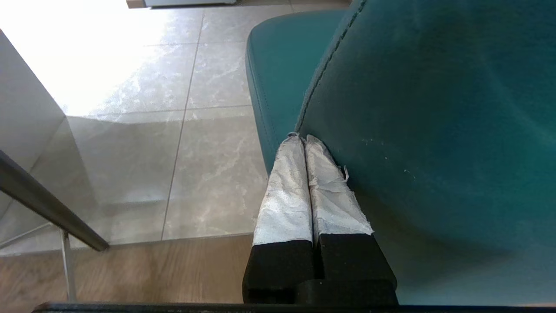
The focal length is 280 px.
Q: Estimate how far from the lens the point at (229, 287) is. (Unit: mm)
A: 745 mm.
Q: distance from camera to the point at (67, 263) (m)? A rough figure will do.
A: 0.67 m.
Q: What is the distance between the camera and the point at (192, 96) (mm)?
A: 1273 mm.
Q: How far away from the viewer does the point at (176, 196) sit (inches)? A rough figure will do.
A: 36 in.
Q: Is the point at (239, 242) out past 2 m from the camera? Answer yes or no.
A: No.
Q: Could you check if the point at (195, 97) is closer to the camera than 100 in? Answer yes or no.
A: Yes.
